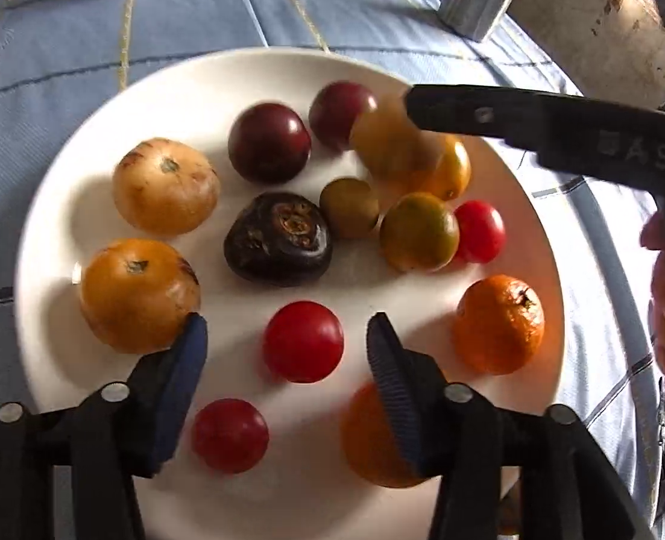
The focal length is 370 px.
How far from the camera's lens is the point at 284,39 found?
251mm

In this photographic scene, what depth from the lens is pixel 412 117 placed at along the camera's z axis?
0.131 m

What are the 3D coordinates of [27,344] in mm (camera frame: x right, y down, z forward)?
(-101, 29, 92)

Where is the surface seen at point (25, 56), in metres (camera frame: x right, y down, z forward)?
(-0.241, -0.165, 0.180)

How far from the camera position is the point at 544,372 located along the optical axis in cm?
15.8

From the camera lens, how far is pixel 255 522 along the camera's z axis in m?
0.111

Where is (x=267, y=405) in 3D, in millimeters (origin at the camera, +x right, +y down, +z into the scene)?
(-25, 54, 140)

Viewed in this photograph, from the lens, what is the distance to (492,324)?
0.146m

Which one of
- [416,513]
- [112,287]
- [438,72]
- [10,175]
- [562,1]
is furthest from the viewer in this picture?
[562,1]

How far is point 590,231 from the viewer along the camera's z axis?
0.843ft

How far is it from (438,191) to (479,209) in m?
0.024

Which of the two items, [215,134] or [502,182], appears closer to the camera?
[215,134]

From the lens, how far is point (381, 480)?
114 millimetres

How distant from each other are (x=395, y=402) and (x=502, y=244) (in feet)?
0.420

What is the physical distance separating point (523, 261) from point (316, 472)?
15.0 cm

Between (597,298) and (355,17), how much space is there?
0.325 m

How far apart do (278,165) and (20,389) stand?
0.519 feet

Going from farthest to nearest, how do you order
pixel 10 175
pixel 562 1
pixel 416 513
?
pixel 562 1
pixel 10 175
pixel 416 513

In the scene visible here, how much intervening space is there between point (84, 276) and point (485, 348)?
0.159 m

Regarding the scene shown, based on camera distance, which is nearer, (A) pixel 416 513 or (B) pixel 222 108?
(A) pixel 416 513

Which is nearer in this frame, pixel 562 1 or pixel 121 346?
pixel 121 346

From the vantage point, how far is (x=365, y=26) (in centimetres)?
29.1

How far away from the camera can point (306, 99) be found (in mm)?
199
